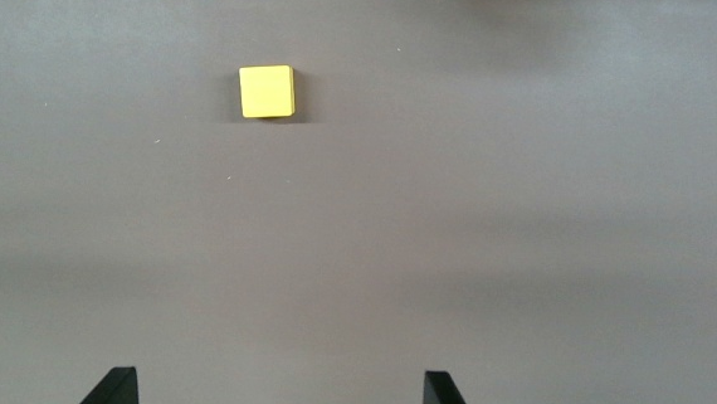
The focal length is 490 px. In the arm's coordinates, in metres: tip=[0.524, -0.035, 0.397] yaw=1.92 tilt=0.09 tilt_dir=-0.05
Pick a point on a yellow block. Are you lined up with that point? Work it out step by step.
Yellow block: pixel (268, 84)
Going straight down, the gripper lands at: (316, 188)
Offset right in the image ≈ -0.045 m
Offset up in the image ≈ 0.113 m
Image right, in the arm's axes = (cos(yaw), sin(yaw)) = (cos(1.92), sin(1.92)) = (-0.342, 0.940)
Image up, in the arm's axes = (-sin(yaw), cos(yaw)) = (-0.940, -0.342)
Move = offset right * image right + offset up * image up = -0.045 * (-0.342, 0.940) + 0.113 * (-0.940, -0.342) = (-0.091, -0.081) m
New position = tip + move = (0.524, -0.035) + (-0.091, -0.081) = (0.433, -0.116) m
Distance to move = sqrt((-0.091)^2 + (-0.081)^2) = 0.122 m
Lined up (within 0.02 m)? 0.122 >= 0.02, so no
